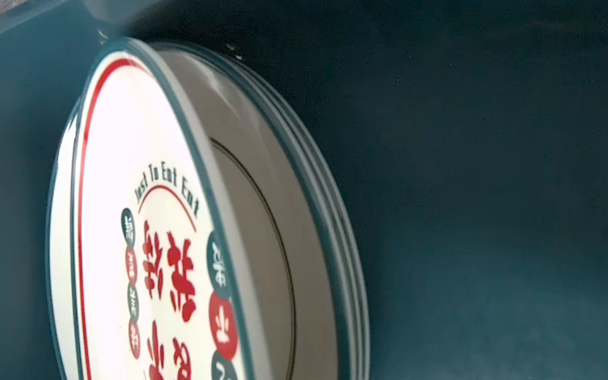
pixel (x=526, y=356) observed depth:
13 cm
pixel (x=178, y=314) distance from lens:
15 cm
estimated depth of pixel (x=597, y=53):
11 cm
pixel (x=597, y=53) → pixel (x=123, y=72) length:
15 cm
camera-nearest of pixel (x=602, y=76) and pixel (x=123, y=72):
pixel (x=602, y=76)
